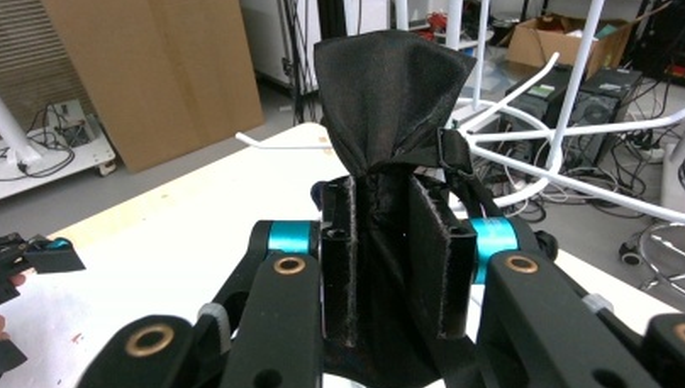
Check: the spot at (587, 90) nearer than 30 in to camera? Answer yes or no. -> No.
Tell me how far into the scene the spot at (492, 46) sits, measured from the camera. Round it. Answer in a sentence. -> The spot at (492, 46) appears at a camera distance of 115 in.
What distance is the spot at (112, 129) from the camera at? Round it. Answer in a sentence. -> The scene depth at the spot at (112, 129) is 66 in.
